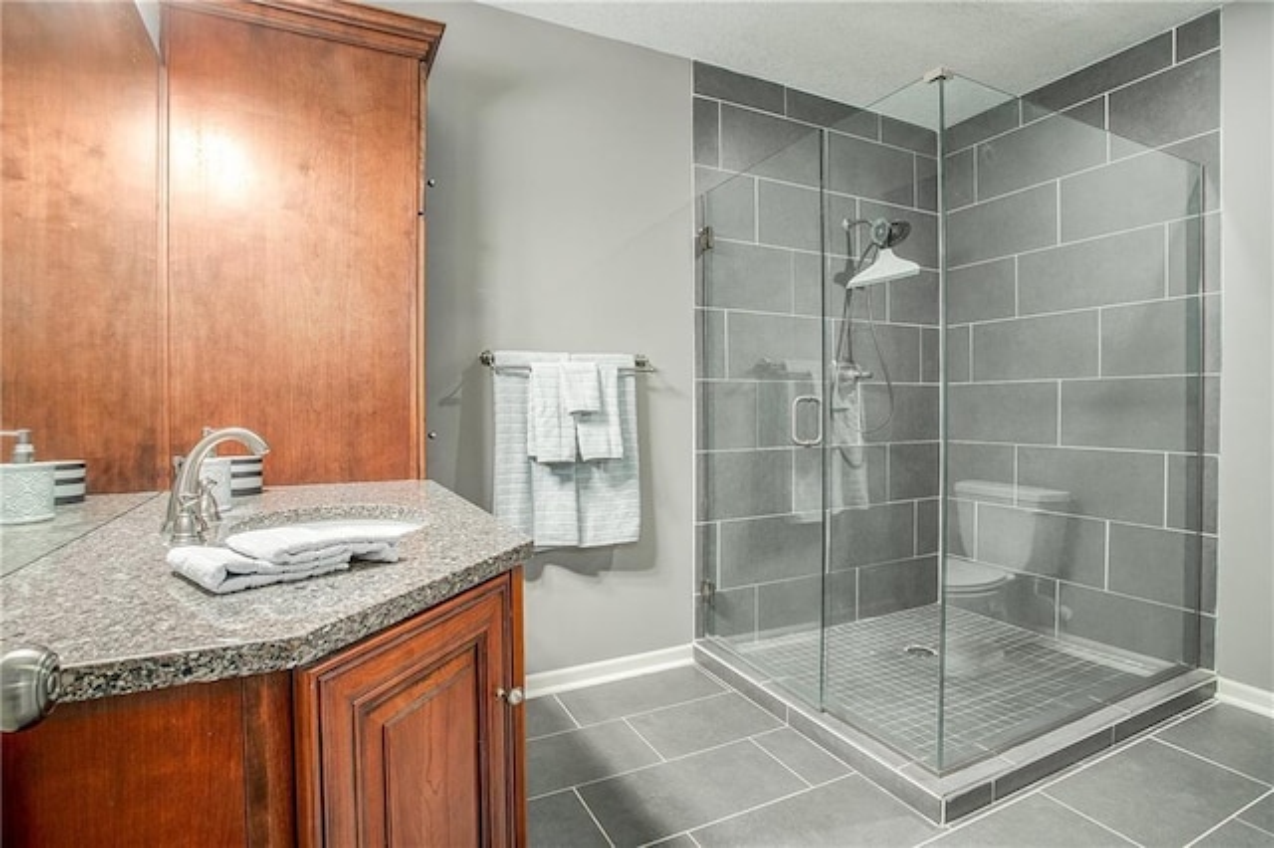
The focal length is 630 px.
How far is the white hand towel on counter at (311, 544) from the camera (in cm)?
86.2
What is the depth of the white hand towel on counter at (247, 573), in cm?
78.4
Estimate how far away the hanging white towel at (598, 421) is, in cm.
228.3
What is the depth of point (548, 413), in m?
2.217
